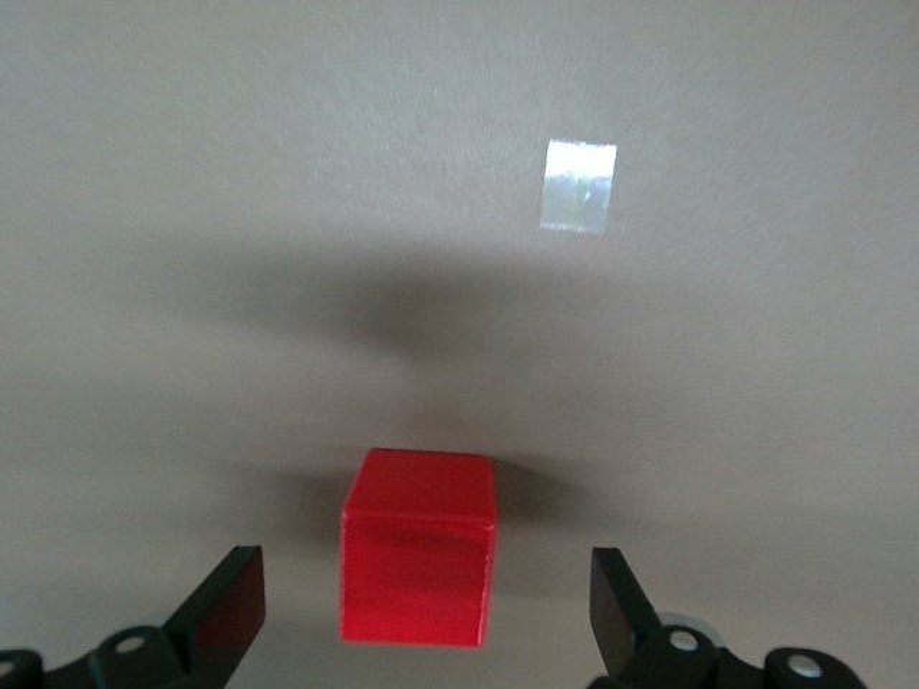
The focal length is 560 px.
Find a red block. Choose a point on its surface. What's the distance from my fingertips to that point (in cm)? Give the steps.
Where the fingertips would meet: at (429, 561), depth ≈ 16.4 cm
Red block: at (420, 517), depth ≈ 17.7 cm
Forward = object depth - fingertip depth = 17.7 - 16.4 = 1.3 cm
Right of the fingertips ≈ -0.4 cm
Down from the fingertips ≈ -0.9 cm
Straight-line distance = √(forward² + right² + down²) = √(1.3² + (-0.4)² + (-0.9)²) = 1.6 cm
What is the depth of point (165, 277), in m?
0.204
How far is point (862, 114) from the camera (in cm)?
19.2
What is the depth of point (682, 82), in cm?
19.0
